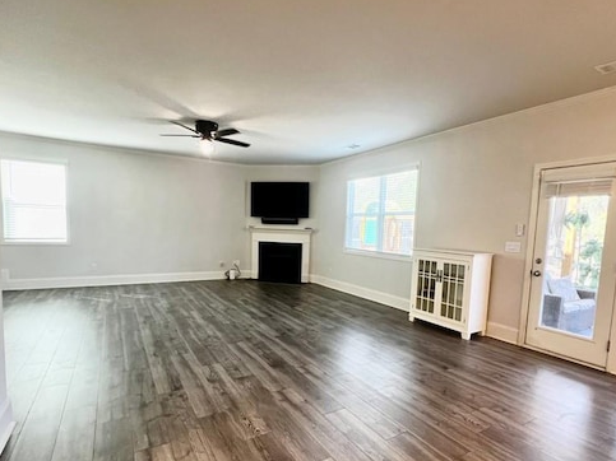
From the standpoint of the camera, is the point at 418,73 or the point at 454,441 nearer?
the point at 454,441

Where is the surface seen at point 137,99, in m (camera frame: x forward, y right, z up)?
(3.99, -1.87, 1.42)

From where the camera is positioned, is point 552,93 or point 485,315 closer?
point 552,93

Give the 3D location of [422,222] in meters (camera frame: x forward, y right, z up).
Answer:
(5.17, 1.76, 0.11)

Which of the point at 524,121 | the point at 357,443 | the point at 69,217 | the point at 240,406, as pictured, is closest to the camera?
the point at 357,443

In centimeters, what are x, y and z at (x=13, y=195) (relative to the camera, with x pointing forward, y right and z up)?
(609, -498, 56)

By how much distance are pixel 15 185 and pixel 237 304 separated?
4.37 m

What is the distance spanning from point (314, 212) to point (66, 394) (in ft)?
18.9

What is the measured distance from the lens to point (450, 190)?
472 centimetres

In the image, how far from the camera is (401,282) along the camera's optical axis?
5.50m

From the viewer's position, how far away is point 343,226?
22.6ft

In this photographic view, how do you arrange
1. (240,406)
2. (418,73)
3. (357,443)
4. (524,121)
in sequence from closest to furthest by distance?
(357,443) → (240,406) → (418,73) → (524,121)

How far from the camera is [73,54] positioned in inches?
118

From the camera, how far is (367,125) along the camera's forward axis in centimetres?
464

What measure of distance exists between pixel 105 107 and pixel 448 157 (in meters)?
4.42

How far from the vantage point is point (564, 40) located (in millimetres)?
2430

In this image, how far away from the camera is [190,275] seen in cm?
751

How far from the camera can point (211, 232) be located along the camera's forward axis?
773cm

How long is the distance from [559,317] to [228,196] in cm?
646

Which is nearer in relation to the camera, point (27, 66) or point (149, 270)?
point (27, 66)

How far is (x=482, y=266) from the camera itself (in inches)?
160

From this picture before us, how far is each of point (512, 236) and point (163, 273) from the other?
6417mm

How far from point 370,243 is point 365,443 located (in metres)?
4.55
